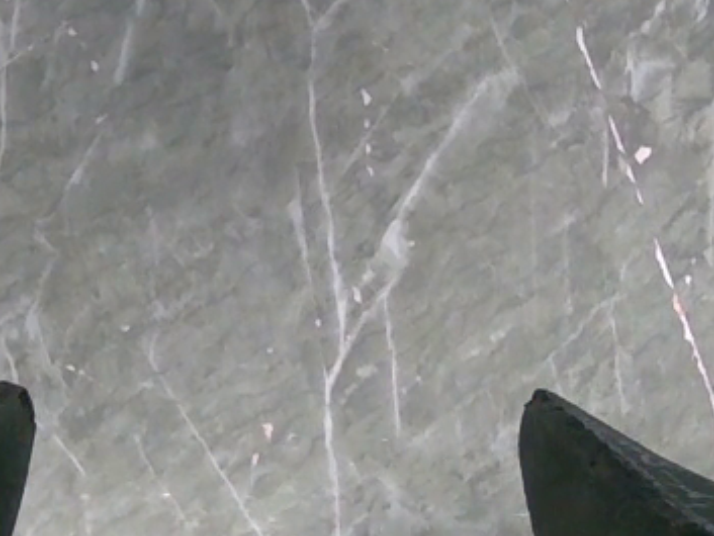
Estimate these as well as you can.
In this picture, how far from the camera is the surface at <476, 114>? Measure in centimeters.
38.1 cm
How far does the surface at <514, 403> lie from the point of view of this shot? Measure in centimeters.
38.5 cm
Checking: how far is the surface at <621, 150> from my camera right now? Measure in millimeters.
397 mm
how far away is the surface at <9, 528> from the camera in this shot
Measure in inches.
5.4 in
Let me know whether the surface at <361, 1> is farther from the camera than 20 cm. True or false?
true
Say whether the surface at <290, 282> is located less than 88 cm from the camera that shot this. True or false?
true
